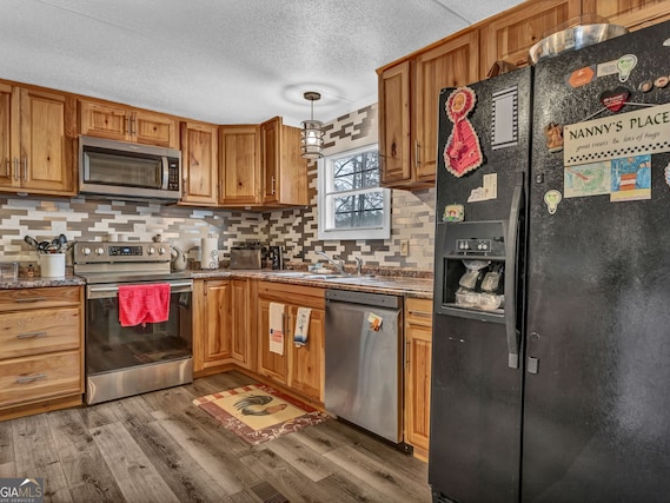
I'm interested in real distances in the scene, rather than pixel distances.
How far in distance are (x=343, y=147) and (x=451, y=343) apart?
2375 millimetres

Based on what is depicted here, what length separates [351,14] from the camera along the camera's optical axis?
221cm

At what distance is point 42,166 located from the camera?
10.5 ft

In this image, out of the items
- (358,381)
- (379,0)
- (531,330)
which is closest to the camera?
(531,330)

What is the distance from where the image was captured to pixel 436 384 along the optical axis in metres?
1.84

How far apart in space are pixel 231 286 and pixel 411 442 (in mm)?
2130

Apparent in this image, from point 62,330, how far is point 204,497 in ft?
5.72

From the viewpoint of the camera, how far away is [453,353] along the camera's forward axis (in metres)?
1.77

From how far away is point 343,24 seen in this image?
230 cm

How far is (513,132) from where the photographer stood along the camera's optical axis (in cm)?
157

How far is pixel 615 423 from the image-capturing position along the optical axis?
1.29 m

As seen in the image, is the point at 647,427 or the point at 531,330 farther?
the point at 531,330

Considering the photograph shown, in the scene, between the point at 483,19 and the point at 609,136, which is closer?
the point at 609,136

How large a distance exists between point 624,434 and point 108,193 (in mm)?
3609

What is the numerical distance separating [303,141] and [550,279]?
2035 mm

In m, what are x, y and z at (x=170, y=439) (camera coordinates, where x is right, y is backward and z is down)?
(-0.95, -2.45, 1.09)

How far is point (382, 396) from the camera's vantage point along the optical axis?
2338 millimetres

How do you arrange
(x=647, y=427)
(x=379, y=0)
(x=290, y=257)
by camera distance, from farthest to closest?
(x=290, y=257), (x=379, y=0), (x=647, y=427)

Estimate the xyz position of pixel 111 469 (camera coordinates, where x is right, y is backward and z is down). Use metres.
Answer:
(-1.12, -2.13, 1.10)

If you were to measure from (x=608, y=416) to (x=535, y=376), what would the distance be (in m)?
0.24

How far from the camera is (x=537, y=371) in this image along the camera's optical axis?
4.83 ft

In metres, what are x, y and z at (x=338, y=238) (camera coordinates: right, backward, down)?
(0.03, -3.72, -0.11)

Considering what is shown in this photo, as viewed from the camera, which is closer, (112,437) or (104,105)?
(112,437)
